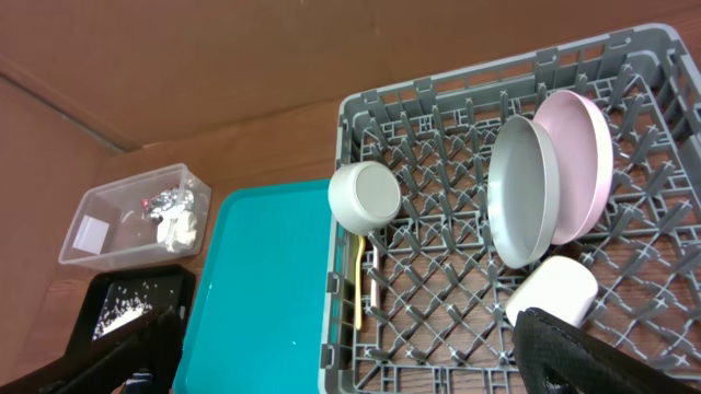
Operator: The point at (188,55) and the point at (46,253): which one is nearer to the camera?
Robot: the point at (188,55)
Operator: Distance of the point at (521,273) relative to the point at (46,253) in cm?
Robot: 110 centimetres
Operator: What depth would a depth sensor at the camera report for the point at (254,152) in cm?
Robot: 83 centimetres
